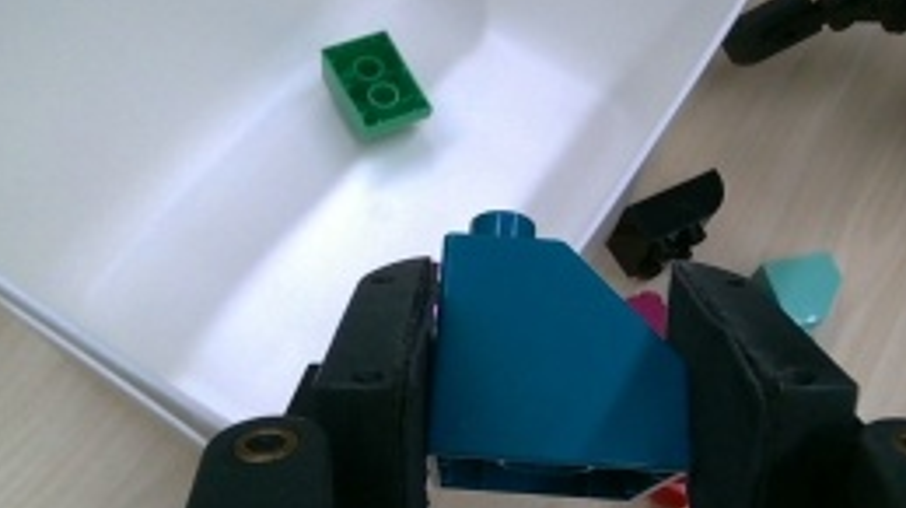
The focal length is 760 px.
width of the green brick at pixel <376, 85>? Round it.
Roughly 4 centimeters.
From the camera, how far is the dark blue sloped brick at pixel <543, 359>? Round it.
About 10 centimeters.
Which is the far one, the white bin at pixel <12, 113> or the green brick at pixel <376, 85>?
The farther one is the green brick.
